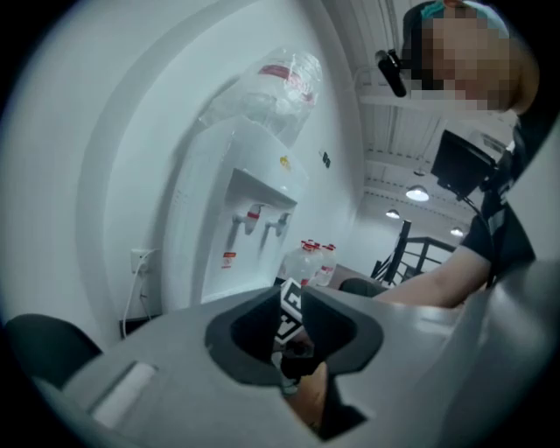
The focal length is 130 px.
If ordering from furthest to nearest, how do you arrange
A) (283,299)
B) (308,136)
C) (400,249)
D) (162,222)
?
(400,249) → (308,136) → (162,222) → (283,299)

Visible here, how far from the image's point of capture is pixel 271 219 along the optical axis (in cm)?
37.4

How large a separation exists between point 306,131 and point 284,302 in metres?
1.02

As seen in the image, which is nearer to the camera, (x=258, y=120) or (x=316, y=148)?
(x=258, y=120)

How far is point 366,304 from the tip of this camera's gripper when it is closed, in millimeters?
61

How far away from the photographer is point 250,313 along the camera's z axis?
0.07 m

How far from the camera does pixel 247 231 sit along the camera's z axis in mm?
256

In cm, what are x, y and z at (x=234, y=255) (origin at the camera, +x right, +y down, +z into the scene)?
(-12.0, 8.0, 30.3)

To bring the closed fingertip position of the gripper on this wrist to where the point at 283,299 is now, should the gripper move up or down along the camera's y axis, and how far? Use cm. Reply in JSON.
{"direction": "down", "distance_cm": 7.7}

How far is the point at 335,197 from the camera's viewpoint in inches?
69.25

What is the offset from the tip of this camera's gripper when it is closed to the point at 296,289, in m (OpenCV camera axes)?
(0.015, 0.077, 0.134)

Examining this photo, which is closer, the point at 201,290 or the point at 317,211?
the point at 201,290

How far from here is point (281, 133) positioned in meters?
0.33

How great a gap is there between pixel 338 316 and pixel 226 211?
0.804ft

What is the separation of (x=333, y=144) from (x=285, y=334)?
1.58 metres

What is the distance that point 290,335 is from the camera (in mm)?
184

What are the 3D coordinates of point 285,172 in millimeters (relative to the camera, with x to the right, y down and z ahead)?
(3, -122, 308)

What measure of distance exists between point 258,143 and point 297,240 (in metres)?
1.05

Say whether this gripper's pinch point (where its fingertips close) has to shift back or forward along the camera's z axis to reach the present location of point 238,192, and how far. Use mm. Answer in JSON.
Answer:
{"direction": "forward", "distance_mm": 144}

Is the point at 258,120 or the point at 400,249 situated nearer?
the point at 258,120

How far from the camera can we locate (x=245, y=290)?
339 millimetres

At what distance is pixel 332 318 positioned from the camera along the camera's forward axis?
69 mm

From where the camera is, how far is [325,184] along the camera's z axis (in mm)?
1362

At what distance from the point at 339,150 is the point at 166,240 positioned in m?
1.75

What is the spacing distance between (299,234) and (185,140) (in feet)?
3.53

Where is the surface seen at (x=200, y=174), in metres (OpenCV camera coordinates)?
(-0.163, -0.095, 0.224)

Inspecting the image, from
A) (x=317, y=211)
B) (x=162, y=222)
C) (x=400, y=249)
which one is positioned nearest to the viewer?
(x=162, y=222)
